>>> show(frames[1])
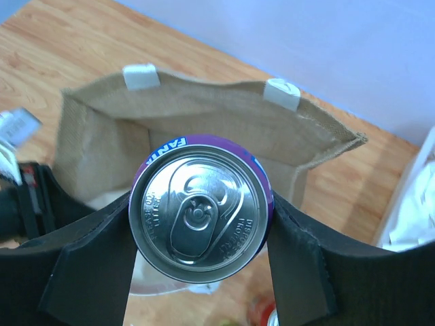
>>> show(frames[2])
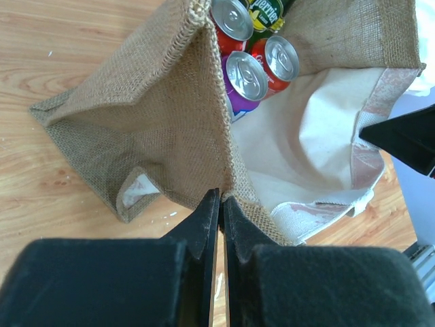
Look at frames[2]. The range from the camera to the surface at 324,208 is 23.9 cm.
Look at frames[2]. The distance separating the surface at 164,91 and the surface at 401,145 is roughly 24.7 cm.
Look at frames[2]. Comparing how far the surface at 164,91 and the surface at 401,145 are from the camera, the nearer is the surface at 164,91.
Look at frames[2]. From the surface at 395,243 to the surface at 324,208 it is 45.7 cm.
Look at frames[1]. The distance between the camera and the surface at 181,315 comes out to 42.0 cm.
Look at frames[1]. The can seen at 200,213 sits 11.0 cm from the camera.
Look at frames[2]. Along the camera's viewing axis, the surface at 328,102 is 30.7 cm out.
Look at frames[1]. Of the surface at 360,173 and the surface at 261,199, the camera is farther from the surface at 360,173.
